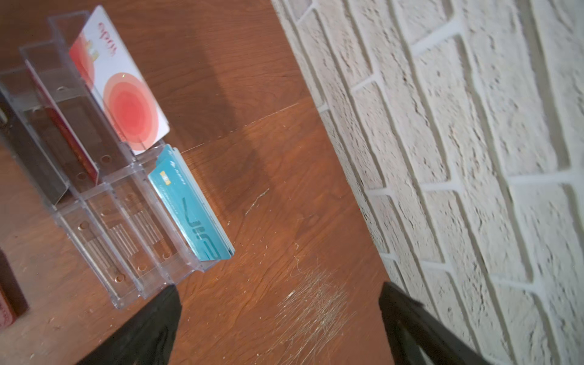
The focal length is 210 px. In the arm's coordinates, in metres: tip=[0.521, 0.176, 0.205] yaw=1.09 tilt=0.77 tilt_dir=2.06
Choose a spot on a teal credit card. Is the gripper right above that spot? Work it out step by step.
Teal credit card: at (171, 178)
Going straight down, the gripper lands at: (228, 259)
Error right in the picture ≈ -0.044 m
Error up in the picture ≈ 0.061 m
Picture right, in the arm's axes = (cos(yaw), sin(yaw)) = (cos(1.09), sin(1.09)) = (0.462, 0.887)
Picture up, in the arm's axes = (-sin(yaw), cos(yaw)) = (-0.887, 0.462)
Move = error right × picture right + error up × picture up = -0.044 × (0.462, 0.887) + 0.061 × (-0.887, 0.462) = (-0.074, -0.011) m
New position = tip + move = (0.521, 0.176) + (-0.074, -0.011) = (0.447, 0.165) m
Length of the move = √((-0.074)² + (-0.011)²) = 0.075 m
Lined up (within 0.02 m)? 0.075 ≥ 0.02, so no
